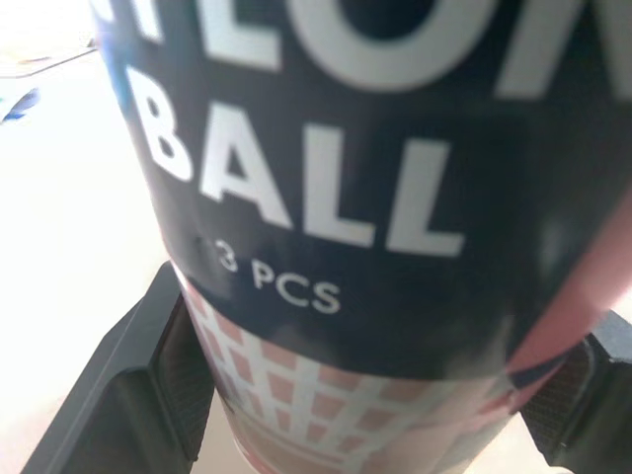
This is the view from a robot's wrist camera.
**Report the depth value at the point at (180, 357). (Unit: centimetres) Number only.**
6.1

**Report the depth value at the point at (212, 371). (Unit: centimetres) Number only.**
6.4

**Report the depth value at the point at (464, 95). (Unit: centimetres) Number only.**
3.3

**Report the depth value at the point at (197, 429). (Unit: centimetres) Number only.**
6.7

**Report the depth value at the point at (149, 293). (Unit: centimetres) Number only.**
6.5

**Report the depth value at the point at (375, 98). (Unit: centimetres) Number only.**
3.3

